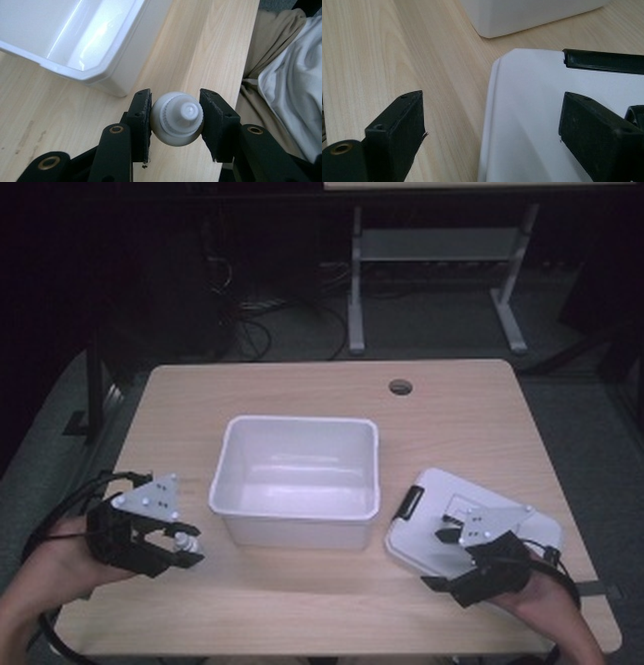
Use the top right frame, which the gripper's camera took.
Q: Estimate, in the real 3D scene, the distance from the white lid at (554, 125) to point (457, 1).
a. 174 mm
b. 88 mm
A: a.
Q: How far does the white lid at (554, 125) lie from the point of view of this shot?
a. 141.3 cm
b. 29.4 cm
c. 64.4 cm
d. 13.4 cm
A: d.
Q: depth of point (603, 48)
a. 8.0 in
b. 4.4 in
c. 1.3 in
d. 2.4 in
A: a.
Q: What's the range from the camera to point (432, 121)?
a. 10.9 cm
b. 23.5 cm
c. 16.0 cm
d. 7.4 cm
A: c.
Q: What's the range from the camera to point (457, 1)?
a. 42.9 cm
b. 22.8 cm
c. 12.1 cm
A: b.
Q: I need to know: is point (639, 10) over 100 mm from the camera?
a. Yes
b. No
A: a.
